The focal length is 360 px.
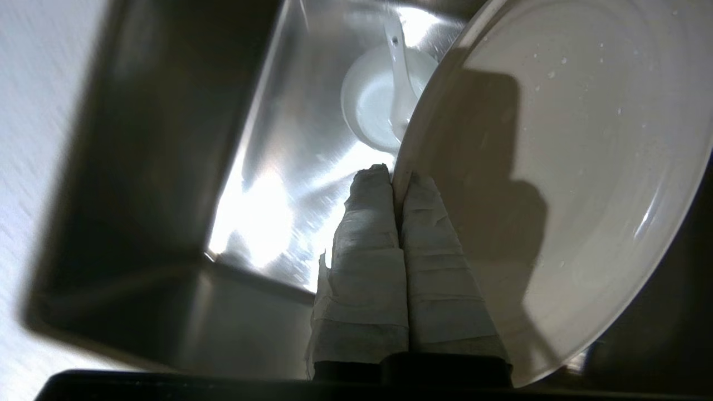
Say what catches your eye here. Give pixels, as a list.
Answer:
- plate (585,166)

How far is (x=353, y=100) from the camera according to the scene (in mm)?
429

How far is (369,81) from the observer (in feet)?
1.407

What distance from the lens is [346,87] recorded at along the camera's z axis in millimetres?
426

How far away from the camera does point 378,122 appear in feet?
1.407

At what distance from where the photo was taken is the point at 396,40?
42.6cm
